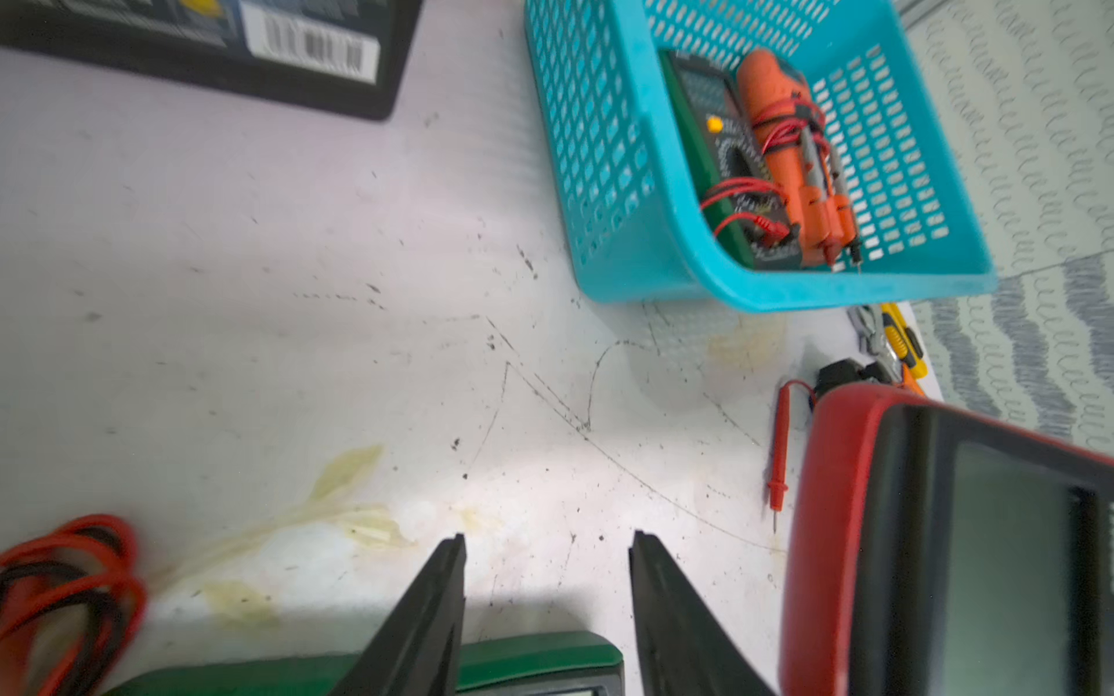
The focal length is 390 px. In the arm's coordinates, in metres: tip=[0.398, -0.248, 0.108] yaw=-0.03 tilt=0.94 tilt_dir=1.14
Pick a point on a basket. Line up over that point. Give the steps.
Basket: pixel (644, 250)
Spot straight below the gripper: (456, 536)
Offset right in the image ≈ 0.049 m
Offset up in the image ≈ 0.103 m
Image right, in the arm's axes = (cos(yaw), sin(yaw)) = (cos(-0.03), sin(-0.03)) = (1.000, -0.030)
Image up, in the arm's axes = (-sin(yaw), cos(yaw)) = (0.030, 1.000)
Move = offset right × image right + offset up × image up = 0.049 × (1.000, -0.030) + 0.103 × (0.030, 1.000) = (0.052, 0.102) m
New position = tip + move = (0.398, -0.248) + (0.052, 0.102) = (0.450, -0.146) m
Distance to move = √(0.052² + 0.102²) = 0.114 m
Lined up already (within 0.02 m)? 0.114 ≥ 0.02, so no
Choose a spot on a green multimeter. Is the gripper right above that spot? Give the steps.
Green multimeter: pixel (713, 124)
Spot straight below the gripper: (456, 536)
Offset right in the image ≈ 0.151 m
Offset up in the image ≈ 0.245 m
Image right, in the arm's axes = (cos(yaw), sin(yaw)) = (cos(-0.03), sin(-0.03)) = (1.000, -0.030)
Image up, in the arm's axes = (-sin(yaw), cos(yaw)) = (0.030, 1.000)
Move = offset right × image right + offset up × image up = 0.151 × (1.000, -0.030) + 0.245 × (0.030, 1.000) = (0.158, 0.240) m
New position = tip + move = (0.398, -0.248) + (0.158, 0.240) = (0.556, -0.008) m
Distance to move = √(0.158² + 0.240²) = 0.287 m
Lined up (within 0.02 m)? 0.287 ≥ 0.02, so no
